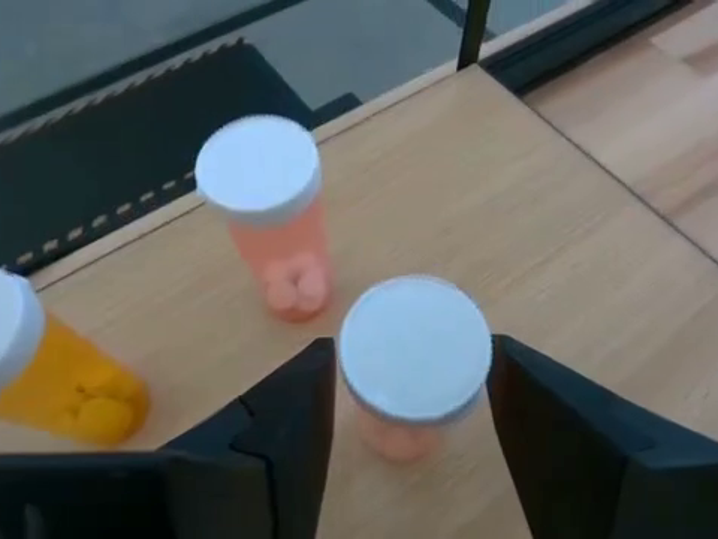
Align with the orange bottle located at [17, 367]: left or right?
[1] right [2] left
2

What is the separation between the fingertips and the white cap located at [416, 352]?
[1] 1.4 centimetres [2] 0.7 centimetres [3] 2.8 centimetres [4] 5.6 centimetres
3

